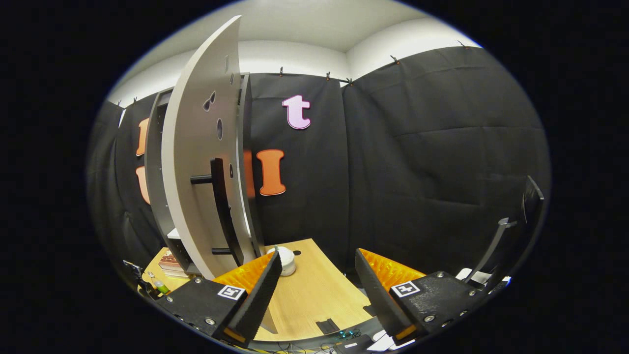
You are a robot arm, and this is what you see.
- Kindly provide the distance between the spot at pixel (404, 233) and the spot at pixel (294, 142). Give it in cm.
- 93.5 centimetres.
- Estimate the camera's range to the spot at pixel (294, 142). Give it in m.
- 1.017 metres.
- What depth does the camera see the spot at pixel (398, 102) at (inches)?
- 27.9 inches.
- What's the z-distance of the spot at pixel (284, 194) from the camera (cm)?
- 102.0 centimetres.
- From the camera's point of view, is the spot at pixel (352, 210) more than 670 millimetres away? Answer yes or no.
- Yes.
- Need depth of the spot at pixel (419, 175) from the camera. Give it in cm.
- 65.7 centimetres.
